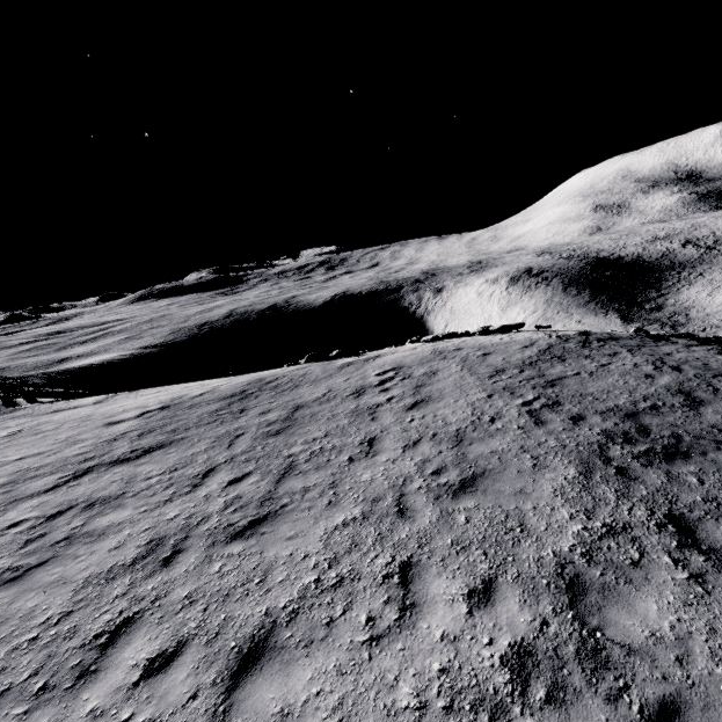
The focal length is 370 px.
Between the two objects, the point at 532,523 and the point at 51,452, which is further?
the point at 51,452

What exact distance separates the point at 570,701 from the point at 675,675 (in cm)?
112

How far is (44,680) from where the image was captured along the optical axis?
15.1 feet

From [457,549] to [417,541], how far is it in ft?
2.02

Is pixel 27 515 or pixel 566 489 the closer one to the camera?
pixel 566 489

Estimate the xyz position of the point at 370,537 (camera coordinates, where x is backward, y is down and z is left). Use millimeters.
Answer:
(-6104, 2931, -151)

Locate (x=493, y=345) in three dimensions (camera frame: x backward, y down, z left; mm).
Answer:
(-16355, -622, -5798)

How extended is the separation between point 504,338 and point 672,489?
1175cm

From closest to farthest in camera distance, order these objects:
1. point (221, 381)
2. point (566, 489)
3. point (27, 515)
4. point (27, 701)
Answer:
point (27, 701) < point (566, 489) < point (27, 515) < point (221, 381)

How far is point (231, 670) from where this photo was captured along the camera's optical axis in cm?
436

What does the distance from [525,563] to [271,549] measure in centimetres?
395

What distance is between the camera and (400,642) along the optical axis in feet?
14.3

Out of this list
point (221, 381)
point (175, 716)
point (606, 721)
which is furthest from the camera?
point (221, 381)

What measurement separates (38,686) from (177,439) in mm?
7319

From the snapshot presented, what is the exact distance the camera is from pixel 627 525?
559 cm

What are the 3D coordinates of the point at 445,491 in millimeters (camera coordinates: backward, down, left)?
(-6954, 2479, -1587)

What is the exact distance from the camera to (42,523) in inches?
320

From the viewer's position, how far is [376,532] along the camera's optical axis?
619 cm

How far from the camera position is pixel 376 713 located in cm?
372

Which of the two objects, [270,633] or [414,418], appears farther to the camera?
[414,418]

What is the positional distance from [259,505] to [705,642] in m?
6.72

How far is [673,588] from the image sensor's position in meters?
4.56

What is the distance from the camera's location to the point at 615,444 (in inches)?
305
